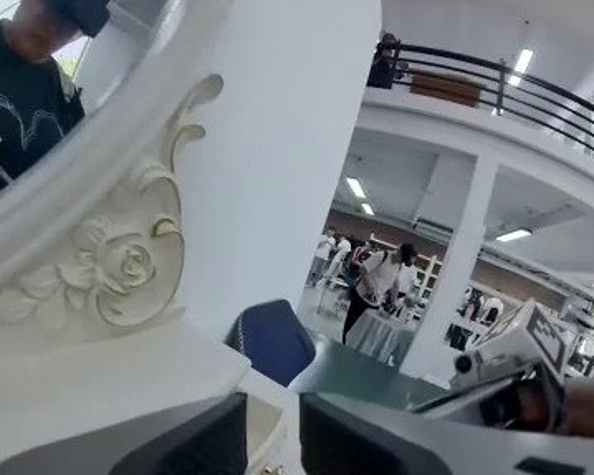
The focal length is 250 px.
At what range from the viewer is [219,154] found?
37.5 centimetres

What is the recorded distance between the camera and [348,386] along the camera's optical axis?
186.9 centimetres

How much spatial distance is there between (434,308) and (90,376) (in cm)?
277.9

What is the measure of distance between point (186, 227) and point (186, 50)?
23.1cm

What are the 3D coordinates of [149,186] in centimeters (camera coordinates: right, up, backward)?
(-14.9, 5.7, -23.1)

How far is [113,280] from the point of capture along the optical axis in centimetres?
20.6

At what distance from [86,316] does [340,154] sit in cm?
87.7

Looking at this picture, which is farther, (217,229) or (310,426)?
(217,229)

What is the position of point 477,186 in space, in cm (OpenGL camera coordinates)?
(179.1, 55.1, -225.9)

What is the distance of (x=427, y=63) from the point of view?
100.55 inches

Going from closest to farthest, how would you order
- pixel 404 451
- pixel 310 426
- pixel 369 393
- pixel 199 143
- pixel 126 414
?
pixel 404 451 < pixel 310 426 < pixel 126 414 < pixel 199 143 < pixel 369 393

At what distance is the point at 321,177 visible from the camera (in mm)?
794

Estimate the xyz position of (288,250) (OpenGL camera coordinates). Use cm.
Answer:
(-2.3, -3.8, -71.9)

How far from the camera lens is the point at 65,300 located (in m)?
0.173

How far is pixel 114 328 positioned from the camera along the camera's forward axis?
0.226 meters

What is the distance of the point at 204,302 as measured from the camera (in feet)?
1.422

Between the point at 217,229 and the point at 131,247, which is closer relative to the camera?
the point at 131,247

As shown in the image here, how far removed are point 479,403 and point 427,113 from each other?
302.4cm

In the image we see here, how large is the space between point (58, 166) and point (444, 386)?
3426 mm

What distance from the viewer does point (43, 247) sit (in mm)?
146

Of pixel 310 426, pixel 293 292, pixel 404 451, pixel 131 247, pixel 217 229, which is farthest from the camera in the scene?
pixel 293 292

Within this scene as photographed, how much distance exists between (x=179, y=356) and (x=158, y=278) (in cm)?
9.9
